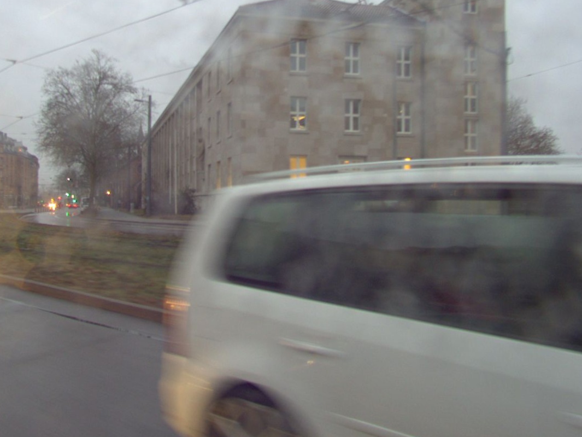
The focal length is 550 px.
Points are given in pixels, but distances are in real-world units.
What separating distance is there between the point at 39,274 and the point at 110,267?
1.32 m

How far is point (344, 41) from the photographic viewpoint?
246 centimetres

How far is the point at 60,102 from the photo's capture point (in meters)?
51.9

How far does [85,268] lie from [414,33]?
9.54m

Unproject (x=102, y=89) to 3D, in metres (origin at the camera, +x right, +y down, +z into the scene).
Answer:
(-20.23, -13.47, 55.76)

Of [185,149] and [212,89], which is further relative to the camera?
[185,149]

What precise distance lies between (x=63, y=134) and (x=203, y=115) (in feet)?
56.3

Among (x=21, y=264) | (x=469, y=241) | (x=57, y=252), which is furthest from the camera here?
(x=57, y=252)

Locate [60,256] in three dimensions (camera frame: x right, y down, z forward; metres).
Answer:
(-5.84, 0.95, 13.21)

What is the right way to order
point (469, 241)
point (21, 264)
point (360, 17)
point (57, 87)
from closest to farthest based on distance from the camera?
point (469, 241) → point (360, 17) → point (21, 264) → point (57, 87)

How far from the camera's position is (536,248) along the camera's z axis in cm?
198

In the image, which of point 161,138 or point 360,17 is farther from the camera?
point 161,138

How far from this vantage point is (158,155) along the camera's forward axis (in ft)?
245

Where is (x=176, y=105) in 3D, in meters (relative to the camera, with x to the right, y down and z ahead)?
(-12.36, -11.80, 57.27)

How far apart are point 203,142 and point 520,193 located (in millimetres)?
42661

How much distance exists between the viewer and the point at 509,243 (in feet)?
6.96

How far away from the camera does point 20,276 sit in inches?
364

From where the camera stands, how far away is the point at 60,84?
183ft

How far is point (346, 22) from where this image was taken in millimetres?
2205

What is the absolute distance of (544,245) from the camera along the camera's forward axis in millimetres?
1988

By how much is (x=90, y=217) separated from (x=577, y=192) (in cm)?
4932

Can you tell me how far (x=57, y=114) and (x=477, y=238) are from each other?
64.3 metres

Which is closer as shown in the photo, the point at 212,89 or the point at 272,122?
the point at 272,122
